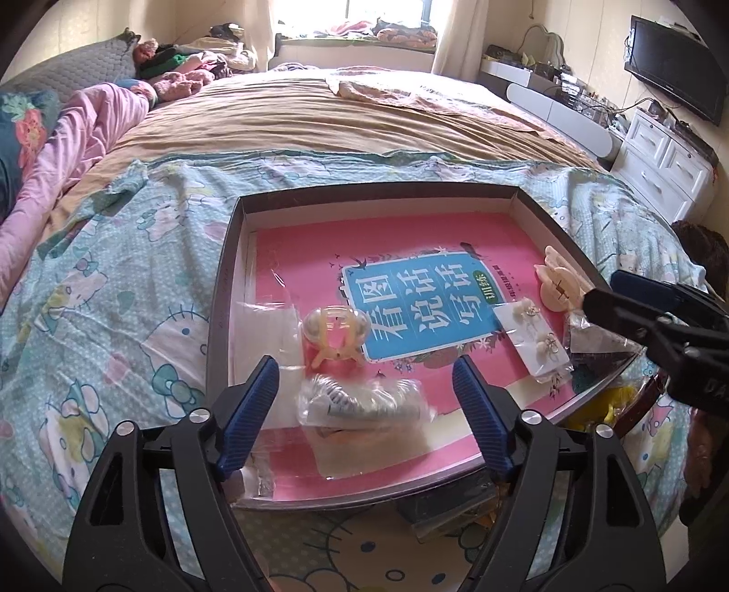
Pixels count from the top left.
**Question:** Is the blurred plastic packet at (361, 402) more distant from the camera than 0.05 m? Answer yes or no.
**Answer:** yes

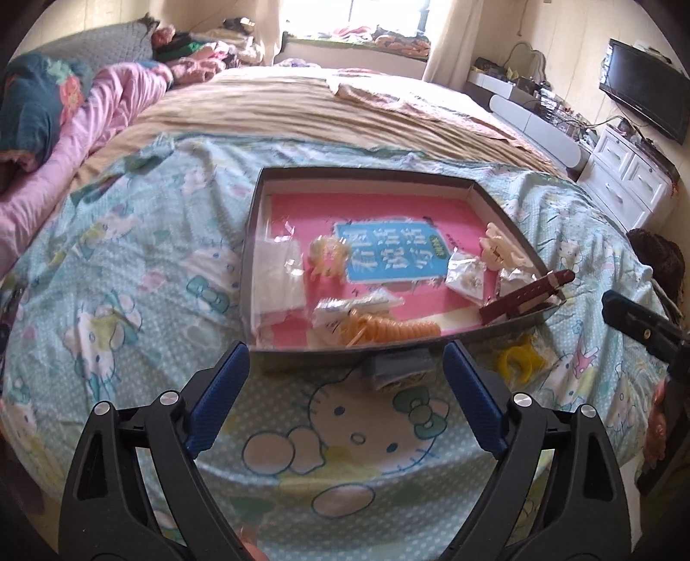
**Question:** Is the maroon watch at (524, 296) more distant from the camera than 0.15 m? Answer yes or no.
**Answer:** yes

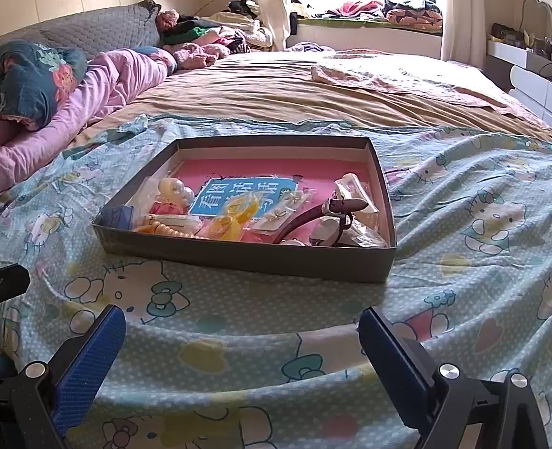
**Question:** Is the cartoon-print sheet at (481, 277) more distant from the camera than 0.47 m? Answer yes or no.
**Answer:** no

